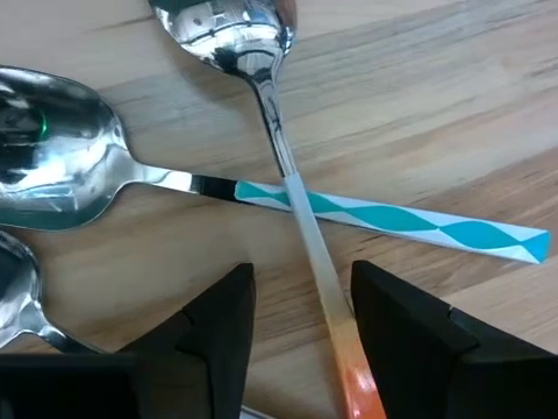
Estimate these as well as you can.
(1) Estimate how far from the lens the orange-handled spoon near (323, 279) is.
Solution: approx. 10.7 centimetres
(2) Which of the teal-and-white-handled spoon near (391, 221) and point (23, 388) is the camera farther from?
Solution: the teal-and-white-handled spoon near (391, 221)
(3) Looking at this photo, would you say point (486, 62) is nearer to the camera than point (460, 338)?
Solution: no
